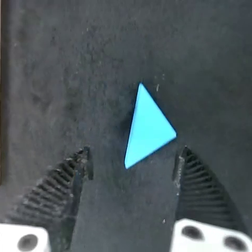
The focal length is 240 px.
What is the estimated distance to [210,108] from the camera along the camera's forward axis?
139 millimetres

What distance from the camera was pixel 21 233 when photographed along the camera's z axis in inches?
2.91

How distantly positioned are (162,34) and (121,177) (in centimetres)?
8.7

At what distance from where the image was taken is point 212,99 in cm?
13.7

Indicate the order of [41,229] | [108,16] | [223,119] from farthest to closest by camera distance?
[223,119] → [108,16] → [41,229]

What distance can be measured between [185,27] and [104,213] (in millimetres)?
123

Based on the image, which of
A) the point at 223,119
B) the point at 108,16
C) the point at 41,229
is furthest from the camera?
the point at 223,119

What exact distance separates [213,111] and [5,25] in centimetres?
12.1

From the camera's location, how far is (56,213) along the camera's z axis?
86 millimetres

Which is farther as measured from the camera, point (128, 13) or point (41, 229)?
point (128, 13)

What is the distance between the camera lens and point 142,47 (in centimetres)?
12.6

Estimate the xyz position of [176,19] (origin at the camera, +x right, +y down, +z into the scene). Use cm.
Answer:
(2.5, -5.4, 12.2)

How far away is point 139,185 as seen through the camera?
6.05 inches

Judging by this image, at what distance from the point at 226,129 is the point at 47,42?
0.367 ft

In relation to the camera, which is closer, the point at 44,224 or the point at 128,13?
the point at 44,224

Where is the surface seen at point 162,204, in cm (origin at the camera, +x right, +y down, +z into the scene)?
(2.4, 5.2, 16.0)

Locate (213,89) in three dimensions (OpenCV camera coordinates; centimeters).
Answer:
(4.8, -2.0, 13.6)

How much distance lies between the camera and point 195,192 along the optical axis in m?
0.098

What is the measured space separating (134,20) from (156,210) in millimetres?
118

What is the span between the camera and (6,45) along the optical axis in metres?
0.121

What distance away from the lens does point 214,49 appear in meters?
0.128
